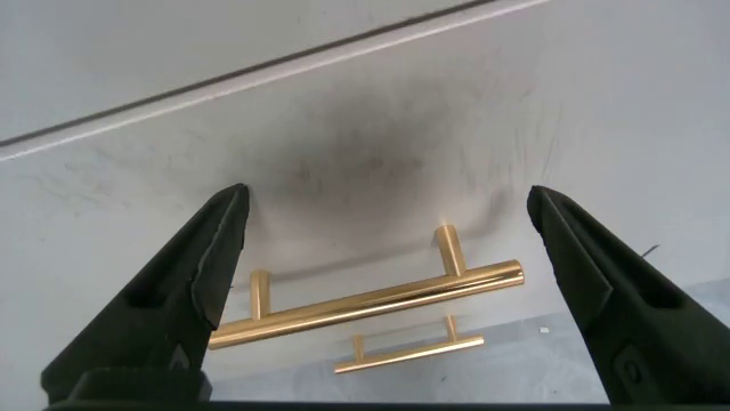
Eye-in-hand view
How far back from the lens is point (x=580, y=380) (centimetres)? No need to be exact.
=> 53
distance camera point (x=487, y=368)
In centimetres, please. No need to be exact.
=> 57
Next, the distance between point (x=534, y=389) and point (x=580, y=380). In centimetres, please. No need to be exact.
=> 7
Along the viewing direction, how far away is point (x=541, y=364) (centimetres)? No need to be exact.
=> 55
Measure how far point (x=468, y=367) and point (x=562, y=388) are from each other. In centimetres, please. No need to be exact.
=> 13
Roughly how far is point (x=487, y=368) from point (x=566, y=352) in the actual scene (centimetres)? No need to be exact.
=> 12
Estimate the camera's range to point (x=562, y=388). In centimetres, please. No need to be exact.
=> 53
Does point (x=534, y=389) sit beyond the 100 centimetres mark from the camera?
=> nope
